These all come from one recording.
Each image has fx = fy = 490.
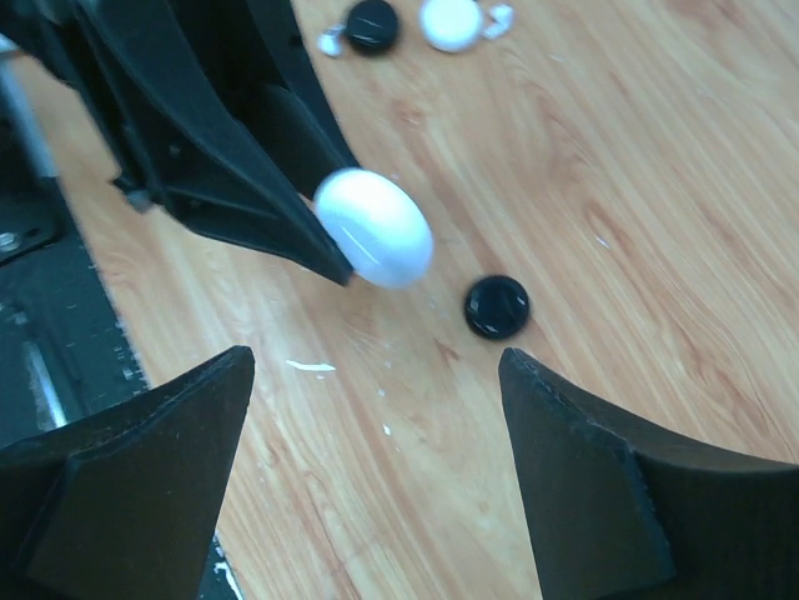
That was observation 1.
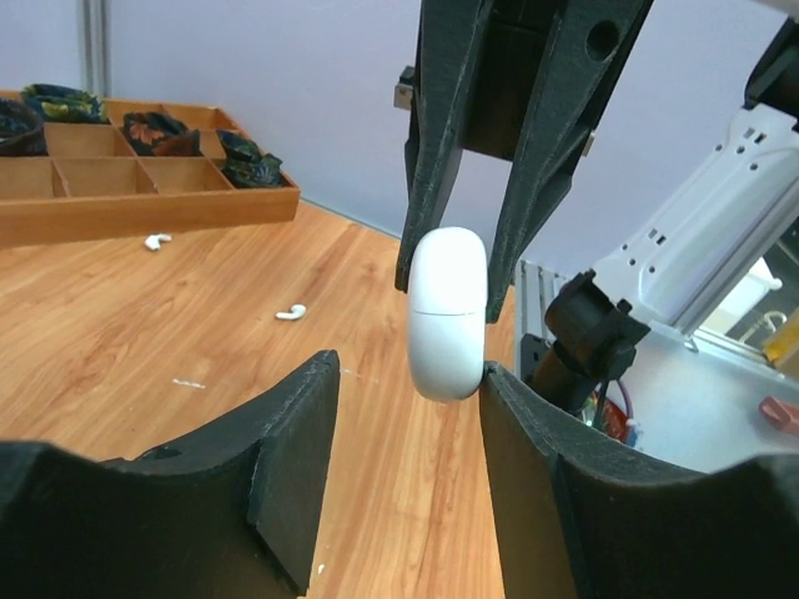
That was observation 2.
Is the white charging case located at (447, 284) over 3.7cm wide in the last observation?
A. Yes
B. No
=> B.
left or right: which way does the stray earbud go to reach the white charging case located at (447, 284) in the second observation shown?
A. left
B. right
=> B.
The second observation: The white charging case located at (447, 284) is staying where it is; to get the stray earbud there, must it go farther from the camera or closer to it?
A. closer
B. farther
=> A.
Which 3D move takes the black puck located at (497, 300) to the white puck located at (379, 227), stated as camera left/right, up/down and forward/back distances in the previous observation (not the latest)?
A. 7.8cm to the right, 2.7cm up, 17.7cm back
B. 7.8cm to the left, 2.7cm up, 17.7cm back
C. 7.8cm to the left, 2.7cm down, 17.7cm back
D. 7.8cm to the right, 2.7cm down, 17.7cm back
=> B.
